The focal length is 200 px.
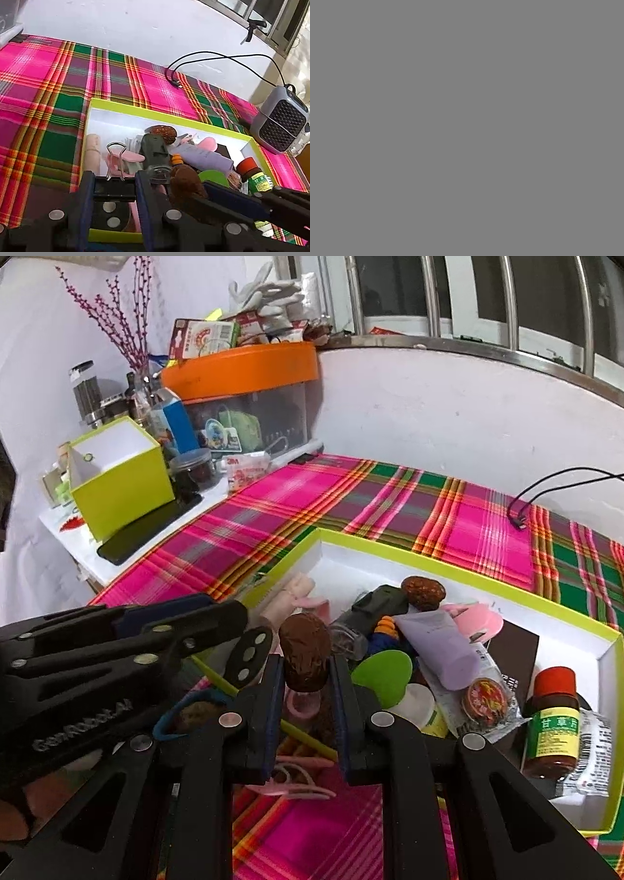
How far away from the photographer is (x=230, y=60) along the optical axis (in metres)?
0.646

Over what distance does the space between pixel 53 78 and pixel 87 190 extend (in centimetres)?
24.1

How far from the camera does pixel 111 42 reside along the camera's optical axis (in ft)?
1.719

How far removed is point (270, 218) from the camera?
12.2 cm

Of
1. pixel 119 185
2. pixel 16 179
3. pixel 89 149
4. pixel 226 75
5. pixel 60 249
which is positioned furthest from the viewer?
pixel 226 75

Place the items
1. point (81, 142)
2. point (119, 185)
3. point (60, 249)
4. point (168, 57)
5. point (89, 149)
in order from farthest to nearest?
1. point (168, 57)
2. point (81, 142)
3. point (89, 149)
4. point (119, 185)
5. point (60, 249)

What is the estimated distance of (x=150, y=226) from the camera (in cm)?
7.6

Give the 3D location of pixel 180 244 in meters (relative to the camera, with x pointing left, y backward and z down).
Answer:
(-0.011, -0.065, 0.043)

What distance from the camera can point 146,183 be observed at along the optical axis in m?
0.105

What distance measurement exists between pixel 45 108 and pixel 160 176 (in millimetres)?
160

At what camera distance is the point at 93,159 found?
180 millimetres

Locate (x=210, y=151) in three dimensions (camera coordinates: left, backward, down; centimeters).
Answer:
(-6.0, -20.7, 2.7)

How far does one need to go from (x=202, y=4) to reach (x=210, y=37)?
110 mm

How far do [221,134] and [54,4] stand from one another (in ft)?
1.659

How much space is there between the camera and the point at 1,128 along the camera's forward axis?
0.170 m

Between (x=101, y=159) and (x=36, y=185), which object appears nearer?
(x=36, y=185)

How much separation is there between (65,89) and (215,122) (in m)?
0.278

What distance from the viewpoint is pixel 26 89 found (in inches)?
9.05

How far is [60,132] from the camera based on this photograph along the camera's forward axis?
0.204 metres

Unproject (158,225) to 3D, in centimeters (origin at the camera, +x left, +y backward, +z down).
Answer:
(-0.3, -7.7, 4.1)

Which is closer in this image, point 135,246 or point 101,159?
point 135,246

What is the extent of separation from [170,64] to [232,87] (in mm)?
277

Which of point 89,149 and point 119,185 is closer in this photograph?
point 119,185
